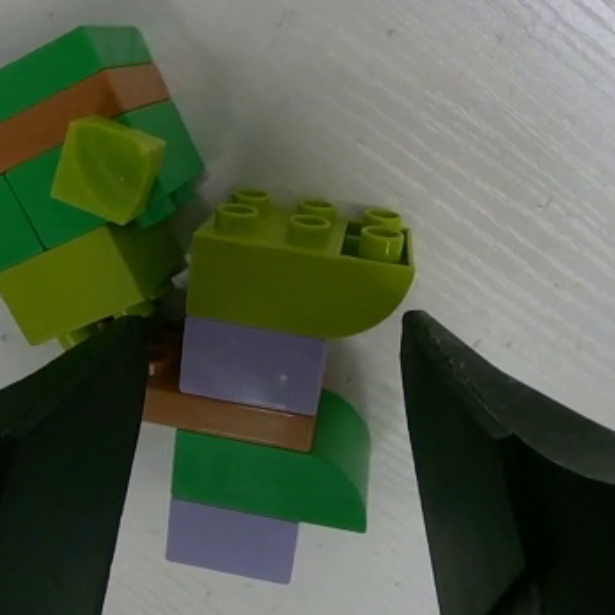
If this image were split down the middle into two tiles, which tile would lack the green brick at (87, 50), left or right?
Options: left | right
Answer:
right
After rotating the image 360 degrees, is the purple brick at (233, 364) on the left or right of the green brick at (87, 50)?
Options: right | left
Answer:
right
